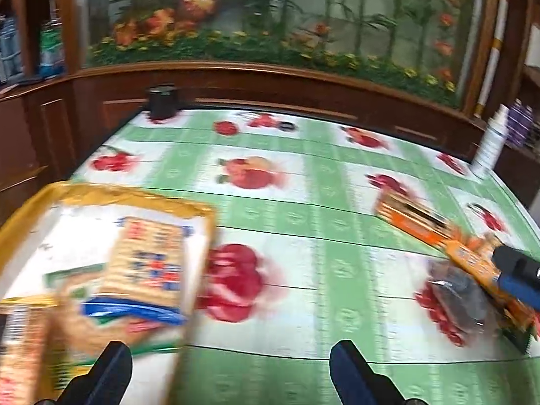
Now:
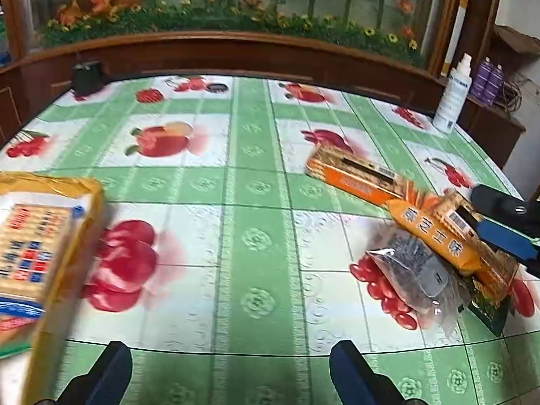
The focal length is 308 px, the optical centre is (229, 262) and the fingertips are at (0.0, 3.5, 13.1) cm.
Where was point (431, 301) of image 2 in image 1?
[476, 324]
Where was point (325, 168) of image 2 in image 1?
[391, 212]
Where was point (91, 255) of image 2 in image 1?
[204, 272]
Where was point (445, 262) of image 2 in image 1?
[486, 293]
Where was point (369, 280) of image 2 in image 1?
[428, 307]
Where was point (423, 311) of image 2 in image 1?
[469, 332]
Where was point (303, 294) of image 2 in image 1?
[381, 315]
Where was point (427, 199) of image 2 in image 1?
[470, 241]
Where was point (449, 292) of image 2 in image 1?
[488, 318]
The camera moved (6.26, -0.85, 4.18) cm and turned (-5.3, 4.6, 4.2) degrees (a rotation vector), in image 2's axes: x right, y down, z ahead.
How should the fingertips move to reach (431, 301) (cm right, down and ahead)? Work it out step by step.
Match in image 1: (476, 324)
Lens distortion: too large to triangulate
Depth by eye ~ 17.9 cm
Right of the camera ~ 14.0 cm
Down from the camera ~ 2.7 cm
From the fingertips = (right, down, depth) - fingertips = (14.0, 2.7, 17.9) - (0.0, 3.5, 13.1) = (14.0, -0.8, 4.8) cm
If I closed now, would that point be between the fingertips? no
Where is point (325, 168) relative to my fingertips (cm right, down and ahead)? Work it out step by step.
Match in image 1: (391, 212)
Lens distortion: too large to triangulate
Depth by eye ~ 28.6 cm
Right of the camera ~ 9.5 cm
Down from the camera ~ -9.3 cm
From the fingertips = (right, down, depth) - fingertips = (9.5, -9.3, 28.6) - (0.0, 3.5, 13.1) = (9.5, -12.8, 15.5) cm
If I closed now, would that point be between the fingertips? no
